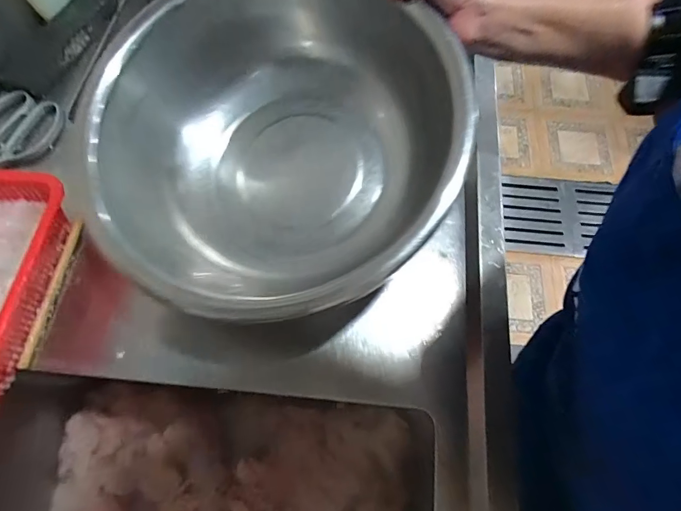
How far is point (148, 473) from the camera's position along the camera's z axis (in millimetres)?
579

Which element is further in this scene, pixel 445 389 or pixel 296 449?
pixel 296 449

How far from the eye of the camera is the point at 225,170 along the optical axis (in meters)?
0.482

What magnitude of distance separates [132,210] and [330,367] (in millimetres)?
251

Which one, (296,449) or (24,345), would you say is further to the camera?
(296,449)

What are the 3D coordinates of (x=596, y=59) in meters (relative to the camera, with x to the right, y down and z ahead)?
(0.236, -0.180, 0.345)

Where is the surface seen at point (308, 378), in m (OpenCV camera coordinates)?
(-0.032, 0.124, 0.420)

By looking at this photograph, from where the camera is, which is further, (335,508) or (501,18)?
(335,508)

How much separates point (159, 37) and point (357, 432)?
565mm

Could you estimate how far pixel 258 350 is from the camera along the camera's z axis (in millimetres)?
427

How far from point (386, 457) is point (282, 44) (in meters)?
0.566

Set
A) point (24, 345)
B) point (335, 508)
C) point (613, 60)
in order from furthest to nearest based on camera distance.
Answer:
1. point (335, 508)
2. point (24, 345)
3. point (613, 60)

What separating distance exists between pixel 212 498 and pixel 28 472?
11.13 inches

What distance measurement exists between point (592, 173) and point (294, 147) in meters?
1.357

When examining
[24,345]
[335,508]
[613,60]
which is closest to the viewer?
[613,60]

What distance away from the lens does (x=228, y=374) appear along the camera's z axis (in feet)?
1.379

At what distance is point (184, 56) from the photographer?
0.445 meters

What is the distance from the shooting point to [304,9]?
435mm

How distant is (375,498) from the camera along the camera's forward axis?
1.877ft

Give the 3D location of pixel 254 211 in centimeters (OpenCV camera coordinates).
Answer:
(-10.0, -5.3, 47.6)

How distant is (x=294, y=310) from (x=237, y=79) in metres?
0.311

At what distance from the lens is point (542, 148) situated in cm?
149.0

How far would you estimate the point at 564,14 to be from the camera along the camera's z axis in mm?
331
